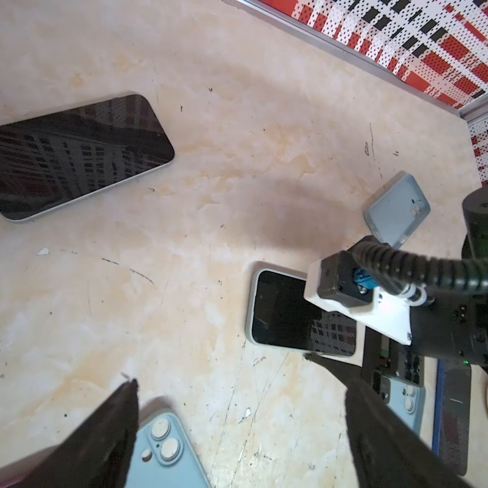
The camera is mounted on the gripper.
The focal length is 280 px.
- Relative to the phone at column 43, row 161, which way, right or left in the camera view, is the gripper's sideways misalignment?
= right
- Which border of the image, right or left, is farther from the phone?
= right
